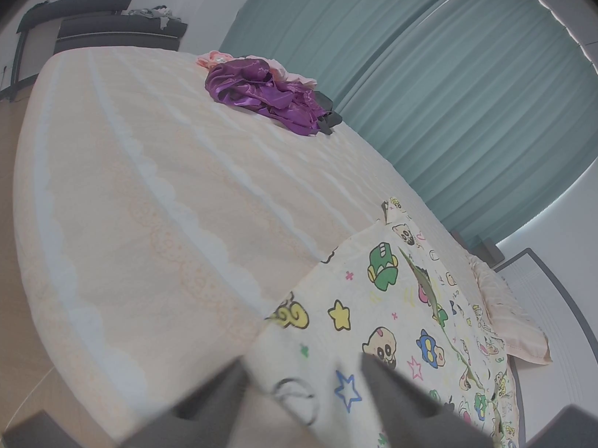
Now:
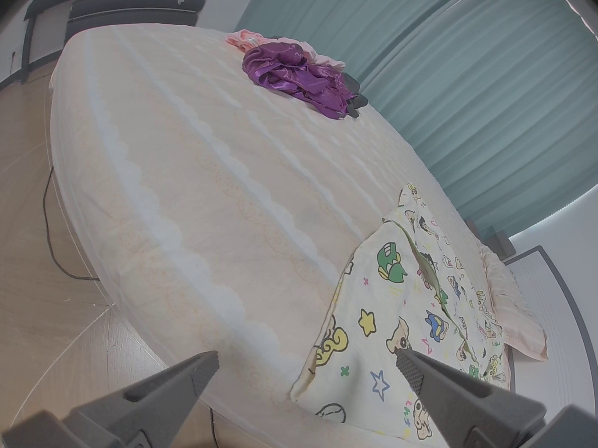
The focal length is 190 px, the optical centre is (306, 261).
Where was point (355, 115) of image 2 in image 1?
[328, 132]
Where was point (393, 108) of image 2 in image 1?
[371, 127]
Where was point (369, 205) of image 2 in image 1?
[341, 225]
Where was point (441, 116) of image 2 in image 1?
[418, 131]
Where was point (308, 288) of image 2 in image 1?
[242, 348]
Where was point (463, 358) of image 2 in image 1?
[467, 388]
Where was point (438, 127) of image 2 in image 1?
[415, 142]
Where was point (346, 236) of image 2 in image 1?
[308, 266]
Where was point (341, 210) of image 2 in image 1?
[302, 232]
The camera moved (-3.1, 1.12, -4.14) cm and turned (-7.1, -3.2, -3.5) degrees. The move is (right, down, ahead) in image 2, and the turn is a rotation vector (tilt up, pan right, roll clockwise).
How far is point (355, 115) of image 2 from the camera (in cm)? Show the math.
Same point in image 1: (328, 132)
Lens distortion: too large to triangulate
Depth by eye: about 44.4 cm
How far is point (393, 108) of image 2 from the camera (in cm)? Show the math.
Same point in image 1: (371, 127)
Lens distortion: too large to triangulate
Depth by eye: about 111.1 cm
